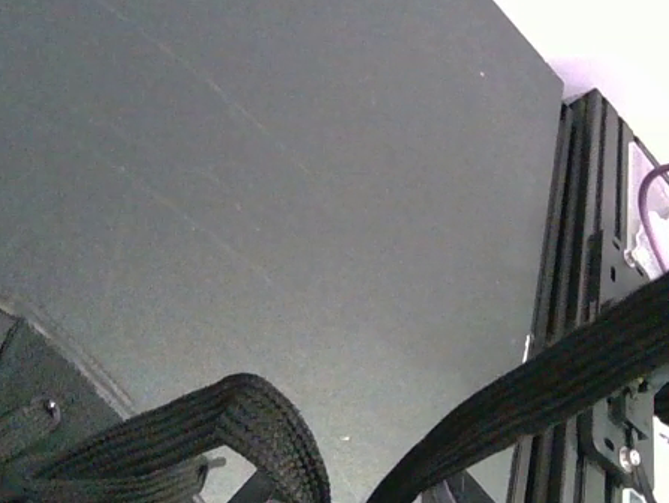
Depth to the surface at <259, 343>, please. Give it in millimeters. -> approx. 237 mm
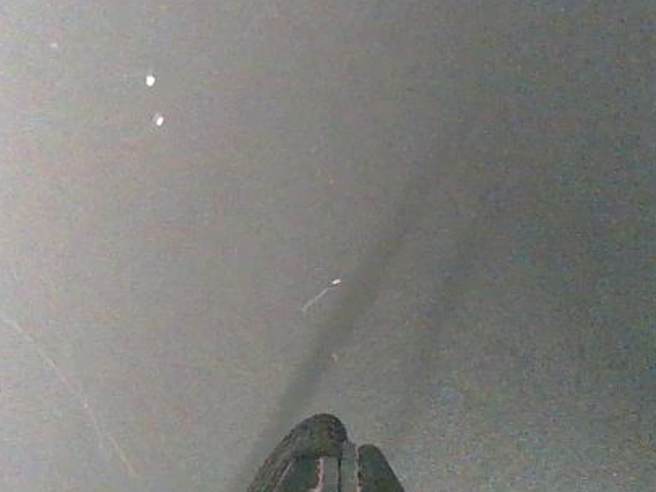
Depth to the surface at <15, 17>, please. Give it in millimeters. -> approx. 251 mm
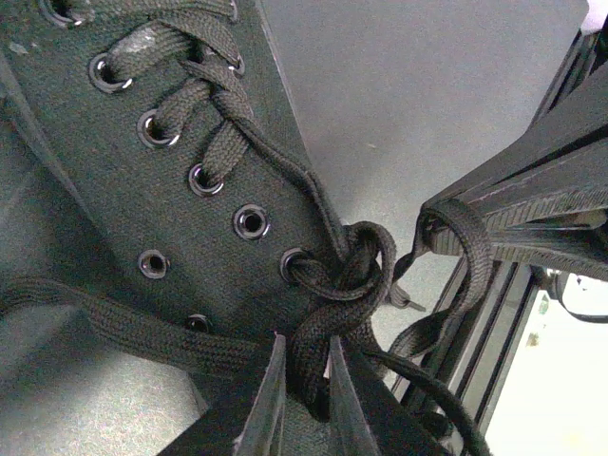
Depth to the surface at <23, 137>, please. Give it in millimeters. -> approx. 104 mm
